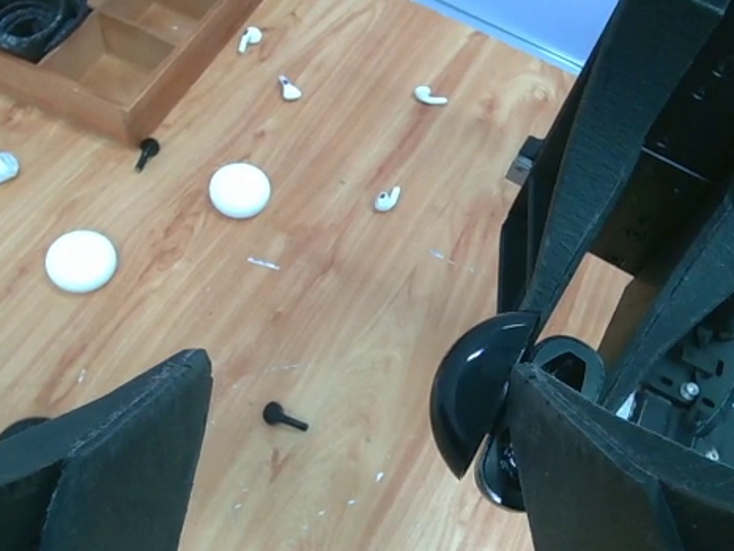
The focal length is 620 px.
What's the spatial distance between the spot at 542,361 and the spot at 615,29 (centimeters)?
Approximately 8.3 centimeters.
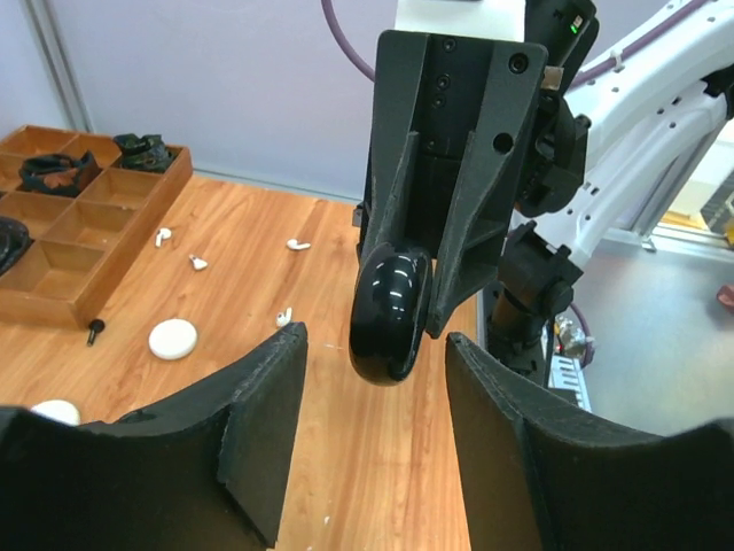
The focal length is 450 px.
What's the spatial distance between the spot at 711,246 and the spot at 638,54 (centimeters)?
Approximately 59.4 centimeters.
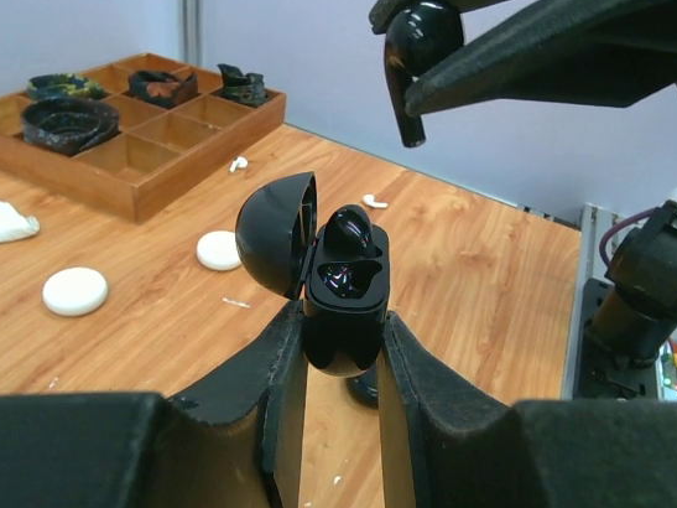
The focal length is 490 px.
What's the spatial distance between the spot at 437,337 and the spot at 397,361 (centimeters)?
Approximately 36.8 centimeters.
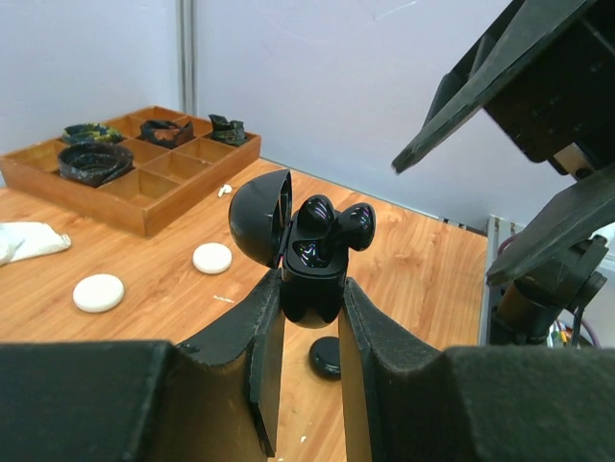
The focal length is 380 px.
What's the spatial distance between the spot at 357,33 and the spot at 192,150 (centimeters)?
Approximately 37.5 centimeters.
